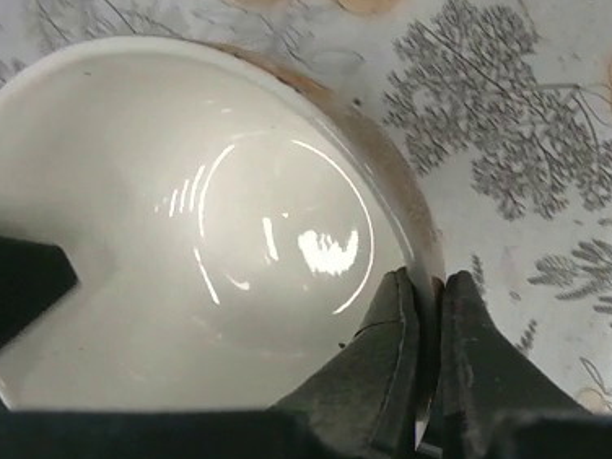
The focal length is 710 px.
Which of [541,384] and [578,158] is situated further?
[578,158]

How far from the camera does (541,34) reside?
0.214 metres

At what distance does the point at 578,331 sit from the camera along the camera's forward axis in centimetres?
21.4

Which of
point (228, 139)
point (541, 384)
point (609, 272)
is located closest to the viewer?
point (541, 384)

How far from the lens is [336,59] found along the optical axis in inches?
9.37

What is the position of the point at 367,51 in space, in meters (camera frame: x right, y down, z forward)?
(0.021, -0.060, 0.234)

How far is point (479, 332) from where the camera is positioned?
104 mm

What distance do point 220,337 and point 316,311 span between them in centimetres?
2.6

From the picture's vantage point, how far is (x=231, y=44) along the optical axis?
0.251 meters

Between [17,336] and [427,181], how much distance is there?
125mm

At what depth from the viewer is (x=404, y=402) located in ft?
0.268

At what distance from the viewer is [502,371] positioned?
0.089 metres

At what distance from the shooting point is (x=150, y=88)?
15.6 cm

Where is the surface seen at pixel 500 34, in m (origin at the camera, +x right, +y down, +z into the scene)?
(0.063, -0.063, 0.219)

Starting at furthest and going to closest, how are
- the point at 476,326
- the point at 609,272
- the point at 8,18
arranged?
the point at 8,18 → the point at 609,272 → the point at 476,326

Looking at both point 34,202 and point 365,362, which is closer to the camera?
point 365,362

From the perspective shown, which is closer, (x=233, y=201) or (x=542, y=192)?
(x=233, y=201)

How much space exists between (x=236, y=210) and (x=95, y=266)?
0.121 feet

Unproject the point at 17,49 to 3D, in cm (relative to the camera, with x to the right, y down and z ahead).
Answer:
(-10.5, -6.7, 28.0)

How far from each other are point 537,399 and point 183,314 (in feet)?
0.394

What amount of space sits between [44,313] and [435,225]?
11.6cm

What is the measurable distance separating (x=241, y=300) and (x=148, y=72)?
0.060 meters

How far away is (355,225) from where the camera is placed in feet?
0.549
